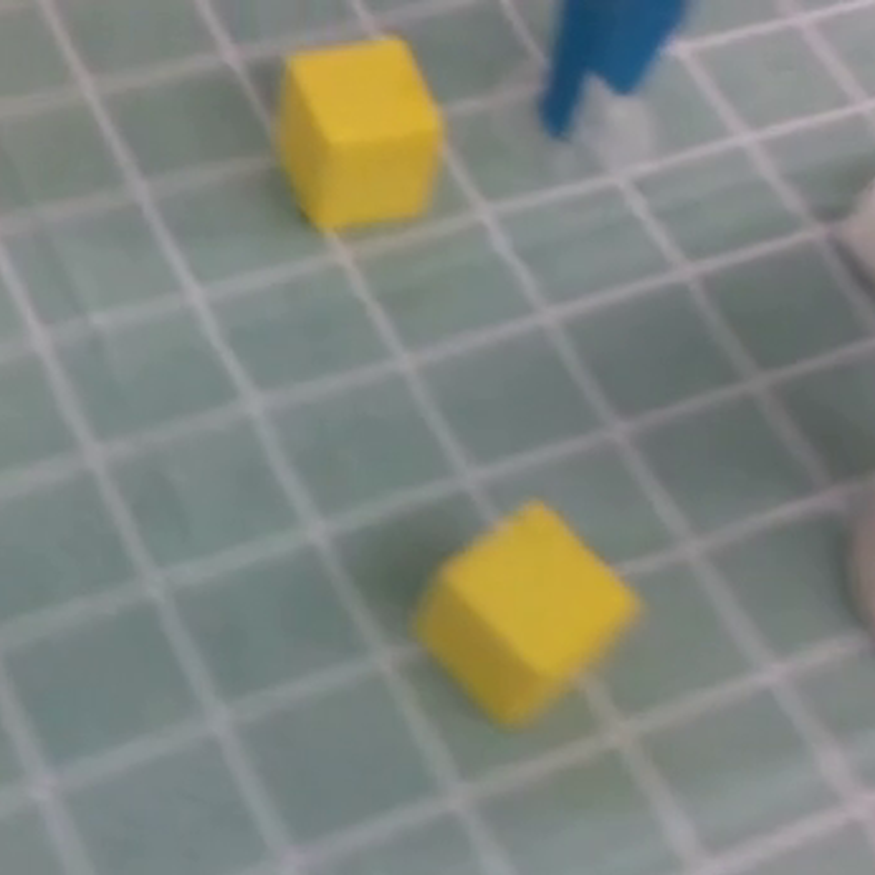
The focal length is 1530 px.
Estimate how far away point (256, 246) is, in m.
0.470
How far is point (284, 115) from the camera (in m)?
0.468
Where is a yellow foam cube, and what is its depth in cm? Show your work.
Location: (362, 125)
Endpoints: (278, 145), (441, 121)
Size in pixels = sqrt((441 - 278)**2 + (145 - 121)**2) = 165 px
Real size ~ 5.2 cm
Distance = focal length * real size / size in pixels = 1530 * 5.2 / 165 = 48.2 cm
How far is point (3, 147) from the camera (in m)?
0.476
